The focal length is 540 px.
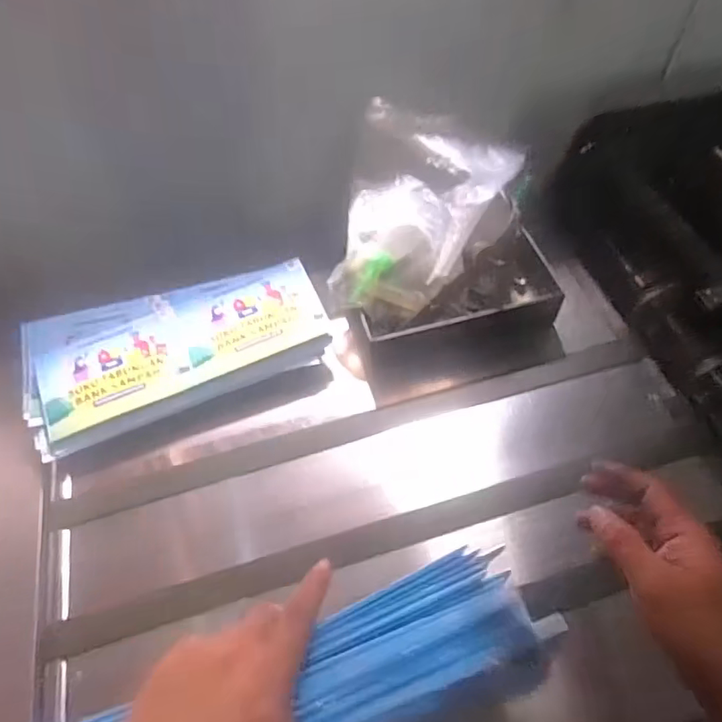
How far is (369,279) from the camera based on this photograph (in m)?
0.600

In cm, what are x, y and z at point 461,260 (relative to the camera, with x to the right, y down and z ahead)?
(11.2, -11.2, 59.4)

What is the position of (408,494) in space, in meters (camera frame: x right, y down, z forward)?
(0.047, 0.134, 0.537)

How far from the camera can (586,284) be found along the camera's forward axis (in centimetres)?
66.5

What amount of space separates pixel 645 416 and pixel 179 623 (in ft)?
1.683

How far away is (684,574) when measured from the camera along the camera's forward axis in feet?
1.037

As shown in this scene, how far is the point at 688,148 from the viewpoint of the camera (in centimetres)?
62.4

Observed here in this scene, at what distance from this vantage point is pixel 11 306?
753 millimetres

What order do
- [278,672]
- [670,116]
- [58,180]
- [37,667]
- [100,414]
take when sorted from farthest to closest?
1. [58,180]
2. [670,116]
3. [100,414]
4. [37,667]
5. [278,672]

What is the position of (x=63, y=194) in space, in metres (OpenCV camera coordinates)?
(-0.391, -0.219, 0.703)

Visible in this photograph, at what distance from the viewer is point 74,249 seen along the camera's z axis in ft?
2.454

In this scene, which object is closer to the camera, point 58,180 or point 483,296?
point 483,296

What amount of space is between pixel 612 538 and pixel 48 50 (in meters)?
0.736

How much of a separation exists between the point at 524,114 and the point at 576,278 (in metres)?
0.239

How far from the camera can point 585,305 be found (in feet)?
2.139

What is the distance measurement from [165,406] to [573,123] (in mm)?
613

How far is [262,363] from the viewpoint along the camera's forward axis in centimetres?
58.5

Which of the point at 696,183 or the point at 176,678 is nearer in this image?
the point at 176,678

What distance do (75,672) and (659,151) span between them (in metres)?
0.814

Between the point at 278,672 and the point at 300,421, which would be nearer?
the point at 278,672

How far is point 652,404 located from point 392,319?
0.970 feet

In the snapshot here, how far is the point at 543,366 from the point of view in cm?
61.7

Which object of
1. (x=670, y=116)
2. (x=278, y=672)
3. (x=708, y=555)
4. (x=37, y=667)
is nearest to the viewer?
(x=278, y=672)
